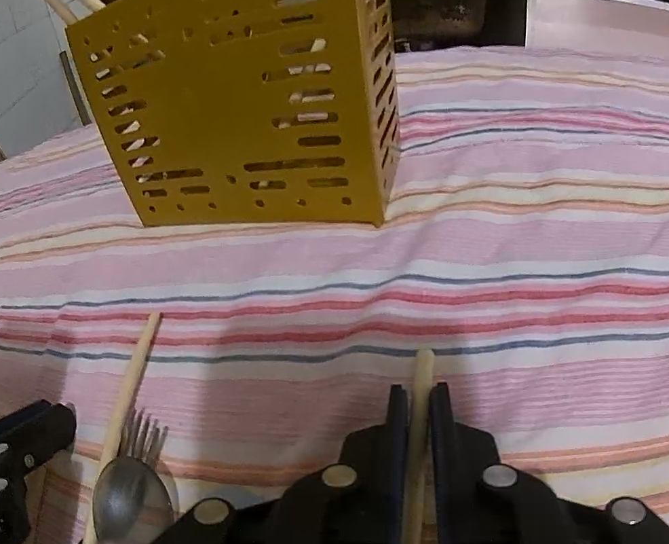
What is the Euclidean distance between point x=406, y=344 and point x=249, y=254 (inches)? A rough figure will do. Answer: 4
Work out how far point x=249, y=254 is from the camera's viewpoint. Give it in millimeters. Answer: 198
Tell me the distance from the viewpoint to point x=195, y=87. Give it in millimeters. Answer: 168
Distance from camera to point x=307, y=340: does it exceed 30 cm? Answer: no
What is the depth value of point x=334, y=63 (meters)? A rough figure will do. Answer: 0.15
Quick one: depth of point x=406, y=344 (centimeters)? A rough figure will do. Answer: 15
